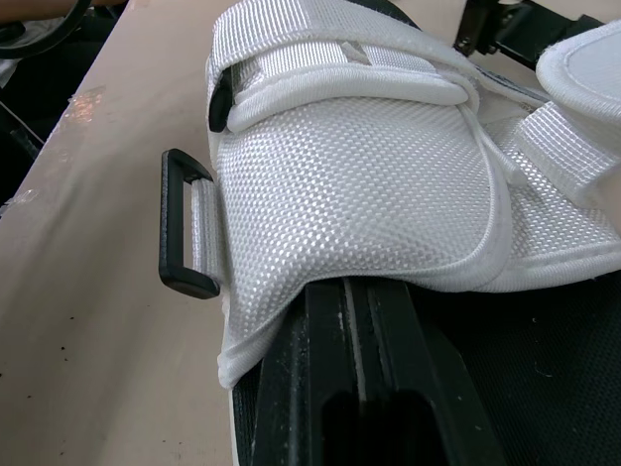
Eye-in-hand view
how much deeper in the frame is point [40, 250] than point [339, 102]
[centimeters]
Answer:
8.1 centimetres
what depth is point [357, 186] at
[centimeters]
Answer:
6.7 centimetres
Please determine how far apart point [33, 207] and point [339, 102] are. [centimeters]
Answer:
17.1 centimetres
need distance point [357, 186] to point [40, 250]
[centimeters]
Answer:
15.2 centimetres
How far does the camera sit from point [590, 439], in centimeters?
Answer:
8.0 centimetres
